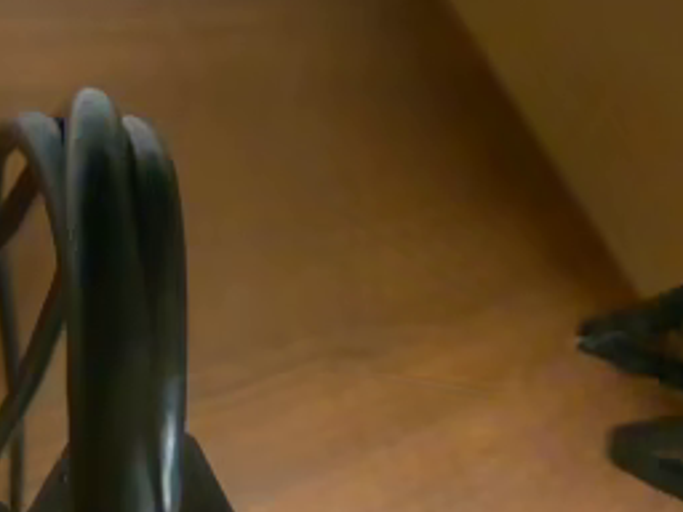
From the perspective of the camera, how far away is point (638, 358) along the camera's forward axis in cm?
44.2

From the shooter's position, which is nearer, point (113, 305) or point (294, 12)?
point (113, 305)

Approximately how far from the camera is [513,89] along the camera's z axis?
42.01 inches

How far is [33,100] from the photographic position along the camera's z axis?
0.605 m

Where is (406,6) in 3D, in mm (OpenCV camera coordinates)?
(74, -287, 1014)

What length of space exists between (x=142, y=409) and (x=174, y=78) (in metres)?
0.669

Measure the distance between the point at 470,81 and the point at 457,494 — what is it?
49.6cm

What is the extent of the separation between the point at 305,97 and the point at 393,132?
0.354 feet

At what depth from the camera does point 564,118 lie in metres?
1.037

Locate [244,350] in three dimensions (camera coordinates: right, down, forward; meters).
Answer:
(-0.071, 0.068, 0.629)

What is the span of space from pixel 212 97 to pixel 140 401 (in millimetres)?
679

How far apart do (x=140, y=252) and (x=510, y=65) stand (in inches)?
40.56

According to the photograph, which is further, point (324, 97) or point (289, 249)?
point (324, 97)

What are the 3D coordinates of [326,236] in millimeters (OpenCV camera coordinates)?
(-14, -17, 743)

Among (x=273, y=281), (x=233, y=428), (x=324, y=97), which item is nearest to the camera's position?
(x=233, y=428)

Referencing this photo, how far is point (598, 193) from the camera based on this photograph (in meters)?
1.027

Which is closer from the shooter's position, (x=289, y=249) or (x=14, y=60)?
(x=14, y=60)

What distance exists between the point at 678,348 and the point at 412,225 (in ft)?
1.303

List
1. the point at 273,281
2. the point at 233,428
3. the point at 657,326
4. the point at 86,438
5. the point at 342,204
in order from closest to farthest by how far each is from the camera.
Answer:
1. the point at 86,438
2. the point at 657,326
3. the point at 233,428
4. the point at 273,281
5. the point at 342,204

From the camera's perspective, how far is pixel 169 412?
79 mm

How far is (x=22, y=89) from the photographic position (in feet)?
1.978

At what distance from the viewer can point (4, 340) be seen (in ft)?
1.650

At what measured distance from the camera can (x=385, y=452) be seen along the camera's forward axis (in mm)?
674
